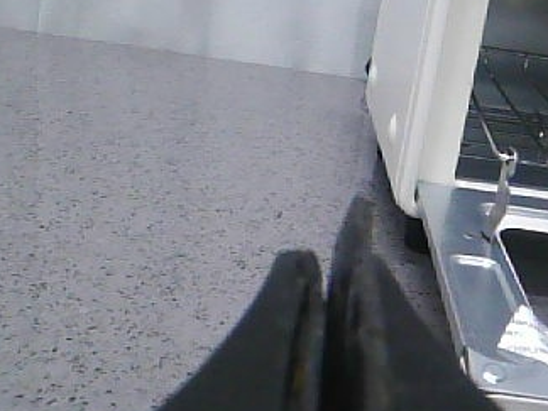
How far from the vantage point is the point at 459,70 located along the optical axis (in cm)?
36.8

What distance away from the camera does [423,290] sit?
0.383 meters

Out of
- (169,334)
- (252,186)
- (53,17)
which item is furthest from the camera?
(53,17)

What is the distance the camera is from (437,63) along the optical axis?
0.365 metres

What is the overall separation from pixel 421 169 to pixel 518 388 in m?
0.155

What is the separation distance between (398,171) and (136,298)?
13.5 cm

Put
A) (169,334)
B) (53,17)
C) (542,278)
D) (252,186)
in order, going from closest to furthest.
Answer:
1. (169,334)
2. (542,278)
3. (252,186)
4. (53,17)

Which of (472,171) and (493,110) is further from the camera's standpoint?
(493,110)

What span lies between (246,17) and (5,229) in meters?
0.426

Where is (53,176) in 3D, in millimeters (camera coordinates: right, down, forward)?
(-119, -16, 461)

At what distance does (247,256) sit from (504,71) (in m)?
0.310

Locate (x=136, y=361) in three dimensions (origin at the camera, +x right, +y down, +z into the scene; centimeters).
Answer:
(-4.9, 5.5, 30.8)

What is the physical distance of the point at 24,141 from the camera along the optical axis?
507 millimetres

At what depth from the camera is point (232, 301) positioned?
1.161 feet

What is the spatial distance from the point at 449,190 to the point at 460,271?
3.07 inches

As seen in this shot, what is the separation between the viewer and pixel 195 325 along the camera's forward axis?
1.095ft

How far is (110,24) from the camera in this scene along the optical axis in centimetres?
77.1

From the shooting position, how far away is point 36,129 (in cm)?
52.9

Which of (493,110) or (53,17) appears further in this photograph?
(53,17)

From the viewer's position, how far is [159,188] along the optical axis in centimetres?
46.1

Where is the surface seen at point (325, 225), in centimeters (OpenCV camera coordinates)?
(2.7, 1.1, 44.0)

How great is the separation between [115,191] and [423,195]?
0.168 metres

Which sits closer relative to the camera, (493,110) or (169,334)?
(169,334)
